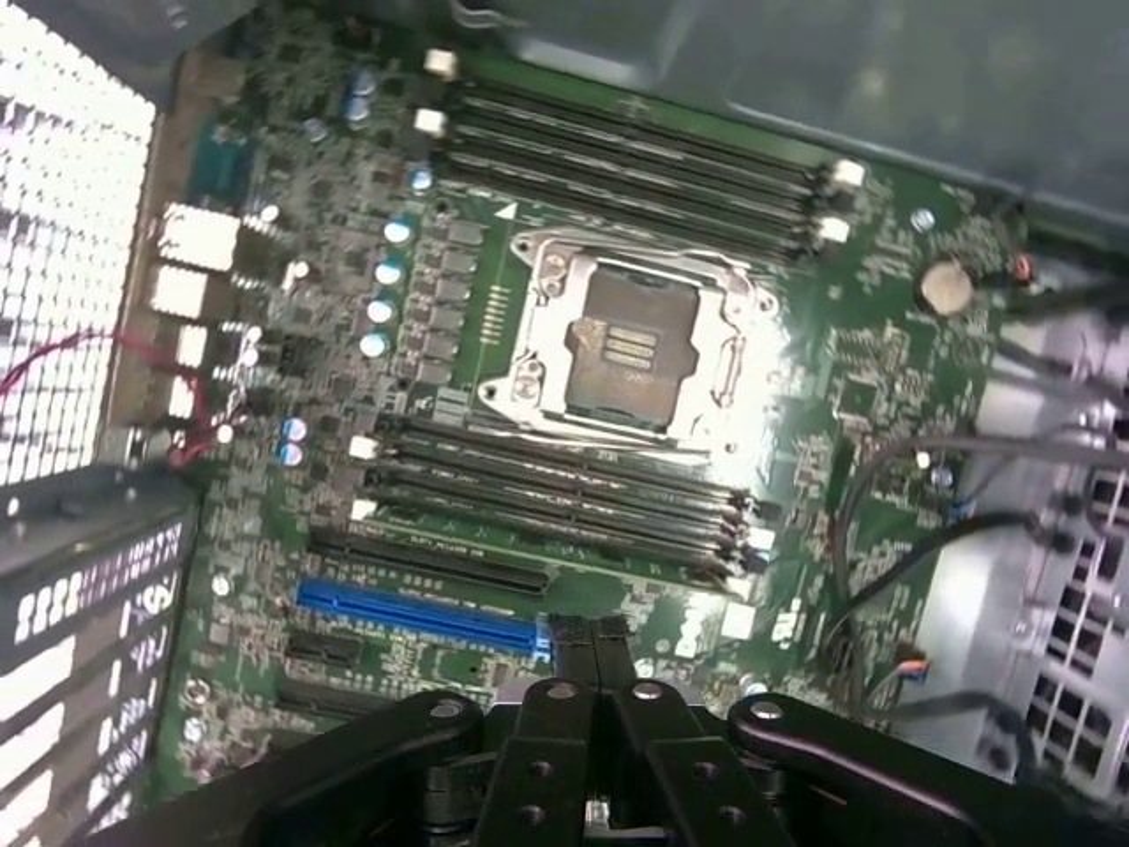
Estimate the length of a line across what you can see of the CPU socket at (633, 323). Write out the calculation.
Actual size ≈ 7.4 cm
Edges: (612, 444), (648, 246)
Size in the image = √((648 − 612)² + (444 − 246)²) = 201 px
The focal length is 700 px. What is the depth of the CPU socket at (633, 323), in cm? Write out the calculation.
Distance = focal length × actual size / size in the image = 700 × 7.4 / 201 = 25.8 cm
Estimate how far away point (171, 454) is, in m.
0.25
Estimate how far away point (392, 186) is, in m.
0.25
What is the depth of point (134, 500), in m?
0.23
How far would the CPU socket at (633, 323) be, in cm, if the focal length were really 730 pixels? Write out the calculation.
Distance = focal length × actual size / size in the image = 730 × 7.4 / 201 = 26.9 cm
